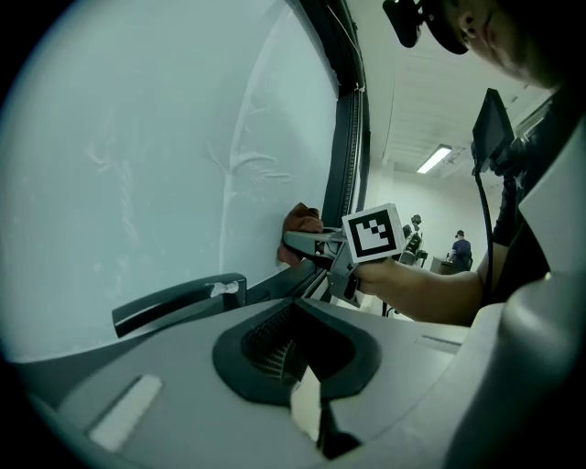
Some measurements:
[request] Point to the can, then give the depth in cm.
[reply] There isn't a can in this view.
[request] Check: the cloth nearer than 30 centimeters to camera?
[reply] Yes.
